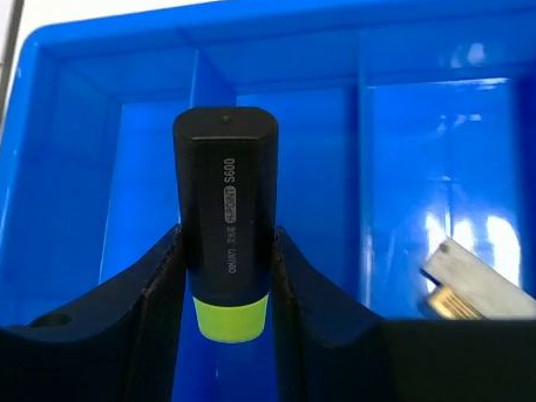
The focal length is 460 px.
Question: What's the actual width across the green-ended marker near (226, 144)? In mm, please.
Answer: 24 mm

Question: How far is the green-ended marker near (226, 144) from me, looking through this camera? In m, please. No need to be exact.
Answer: 0.10 m

